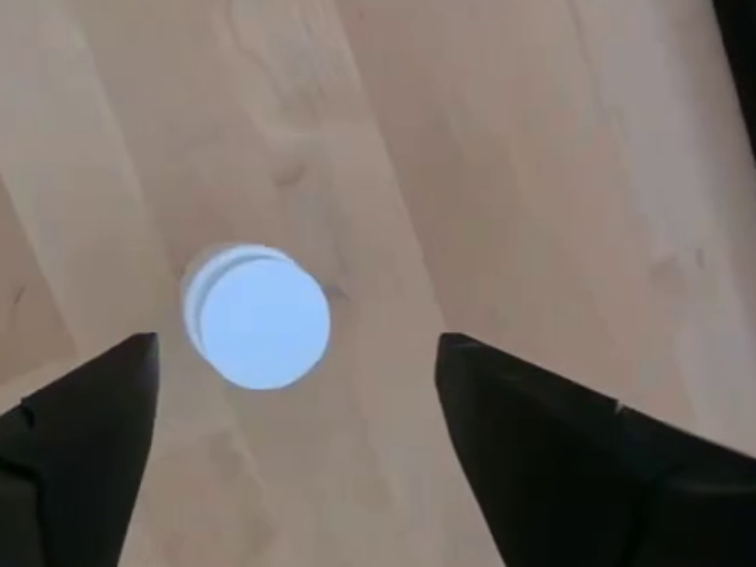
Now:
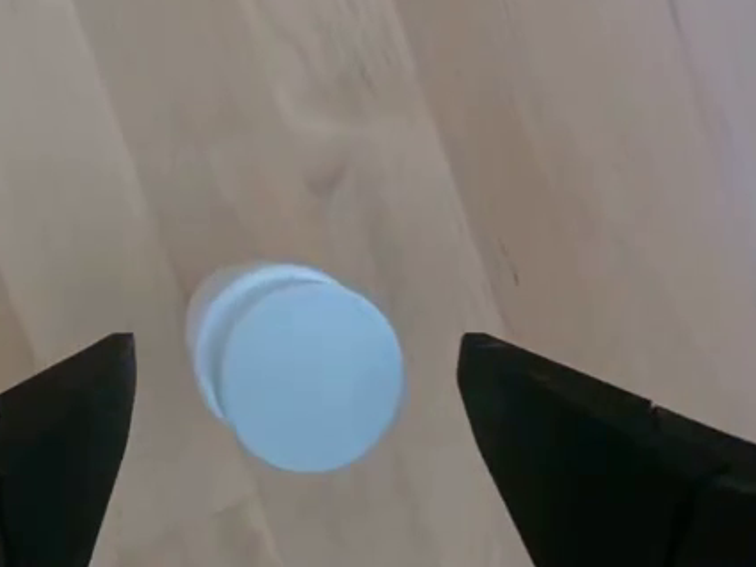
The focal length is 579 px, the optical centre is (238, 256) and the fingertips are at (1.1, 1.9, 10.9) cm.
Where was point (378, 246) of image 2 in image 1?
[332, 228]
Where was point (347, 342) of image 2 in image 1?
[288, 301]
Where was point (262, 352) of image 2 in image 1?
[228, 309]
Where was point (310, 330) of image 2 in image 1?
[262, 293]
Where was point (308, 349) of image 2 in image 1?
[261, 306]
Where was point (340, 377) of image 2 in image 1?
[284, 325]
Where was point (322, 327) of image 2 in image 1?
[270, 292]
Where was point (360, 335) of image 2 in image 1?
[299, 297]
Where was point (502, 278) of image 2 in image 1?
[434, 252]
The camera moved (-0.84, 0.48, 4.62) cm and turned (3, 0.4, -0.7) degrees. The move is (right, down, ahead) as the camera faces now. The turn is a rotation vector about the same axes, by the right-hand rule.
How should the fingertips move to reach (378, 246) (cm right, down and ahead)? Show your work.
Same point in image 1: (332, 228)
Lens distortion: small
Corrected for the turn = (332, 228) rotated by (-3, -0.4, 0.7) degrees = (328, 259)
Shift in x = 328 - 378 = -50 px
Pixels from centre = 328 - 238 = 90 px
Depth = (focal length * move right - pixels from centre * move ahead) / shift = (579 * (-0.84) - 90 * 4.62) / (-50) = (-486.36 - 415.8) / (-50) = -902.16 / (-50) = 18.0 cm
Right of the camera = (x - centre x) * depth / focal length = (378 - 238) * 18.0 / 579 = 4.4 cm
Down from the camera = (y - centre y) * depth / focal length = (246 - 256) * 18.0 / 579 = -0.3 cm
From the fingertips = (right, down, depth) - fingertips = (4.4, -0.3, 18.0) - (1.1, 1.9, 10.9) = (3.3, -2.2, 7.1) cm
Is that point where the fingertips would close? no
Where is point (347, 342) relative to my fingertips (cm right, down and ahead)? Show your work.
Same point in image 1: (288, 301)
Lens distortion: small
Corrected for the turn = (288, 301) rotated by (-3, -0.4, 0.7) degrees = (283, 332)
Shift in x = 283 - 347 = -64 px
Pixels from centre = 283 - 238 = 45 px
Depth = (focal length * move right - pixels from centre * move ahead) / shift = (579 * (-0.84) - 45 * 4.62) / (-64) = (-486.36 - 207.9) / (-64) = -694.26 / (-64) = 10.8 cm
Right of the camera = (x - centre x) * depth / focal length = (347 - 238) * 10.8 / 579 = 2.0 cm
Down from the camera = (y - centre y) * depth / focal length = (342 - 256) * 10.8 / 579 = 1.6 cm
From the fingertips = (right, down, depth) - fingertips = (2.0, 1.6, 10.8) - (1.1, 1.9, 10.9) = (0.9, -0.3, -0.1) cm
Is that point where the fingertips would close? yes
